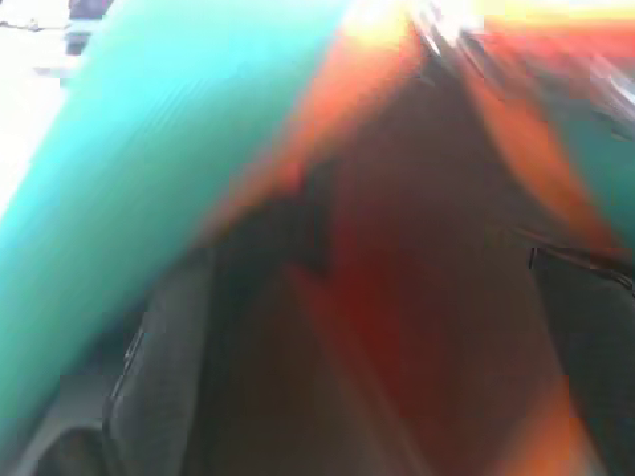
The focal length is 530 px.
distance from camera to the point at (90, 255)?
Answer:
approx. 6.7 cm
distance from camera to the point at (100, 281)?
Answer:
approx. 6.7 cm
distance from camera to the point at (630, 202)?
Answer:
approx. 7.5 cm
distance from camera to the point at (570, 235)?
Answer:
approx. 8.8 cm
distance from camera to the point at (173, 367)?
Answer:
approx. 7.3 cm
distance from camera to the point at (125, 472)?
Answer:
approx. 6.1 cm
